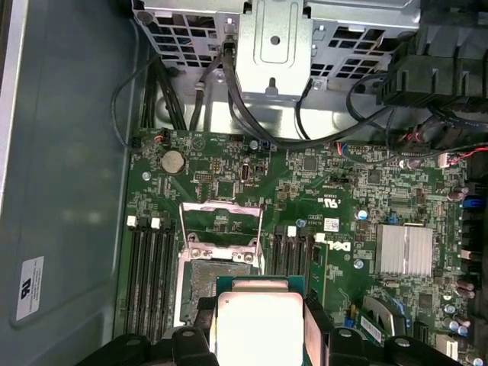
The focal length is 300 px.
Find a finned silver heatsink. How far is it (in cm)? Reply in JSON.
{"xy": [404, 247], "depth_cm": 25.8}
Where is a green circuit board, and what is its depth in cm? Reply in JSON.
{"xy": [310, 191], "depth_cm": 27.1}
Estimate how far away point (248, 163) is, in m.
0.272
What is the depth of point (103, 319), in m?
0.252
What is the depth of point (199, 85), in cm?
29.1
